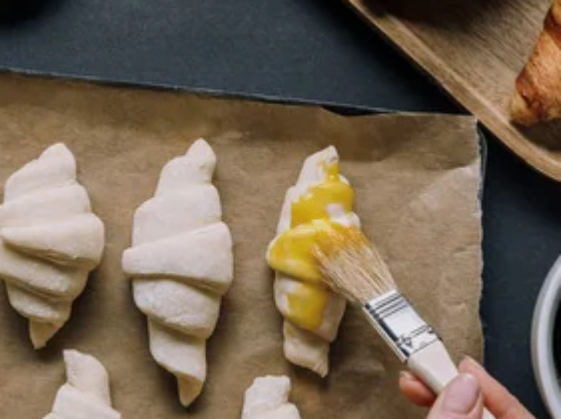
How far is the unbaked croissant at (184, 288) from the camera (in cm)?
67.7
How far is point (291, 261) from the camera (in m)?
0.677
